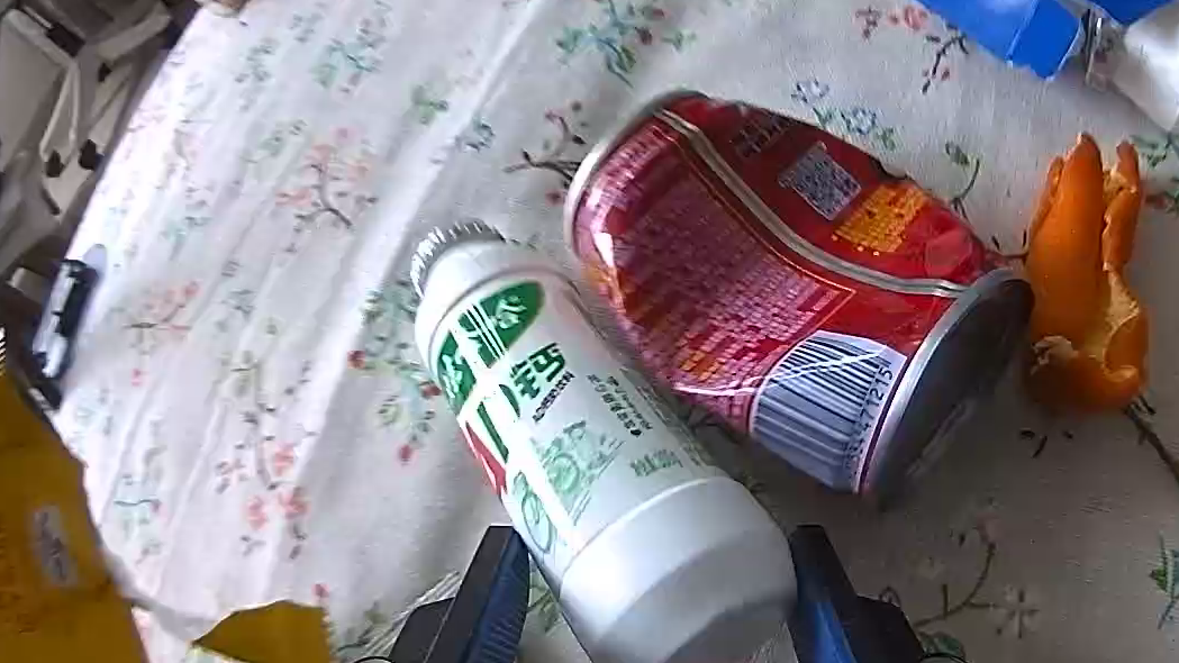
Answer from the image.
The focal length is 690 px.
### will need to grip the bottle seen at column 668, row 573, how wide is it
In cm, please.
About 3.2 cm

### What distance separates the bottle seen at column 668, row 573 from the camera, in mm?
About 93 mm

